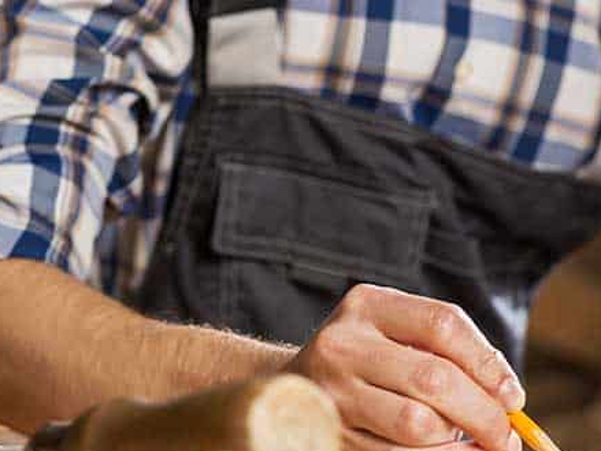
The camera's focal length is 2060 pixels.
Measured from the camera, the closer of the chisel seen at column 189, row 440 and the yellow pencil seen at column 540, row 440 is the chisel.
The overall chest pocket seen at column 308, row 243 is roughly 15.4 centimeters across.
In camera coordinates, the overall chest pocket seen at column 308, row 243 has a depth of 144.9 centimeters.
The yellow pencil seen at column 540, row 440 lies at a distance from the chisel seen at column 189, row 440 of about 29.9 centimeters.
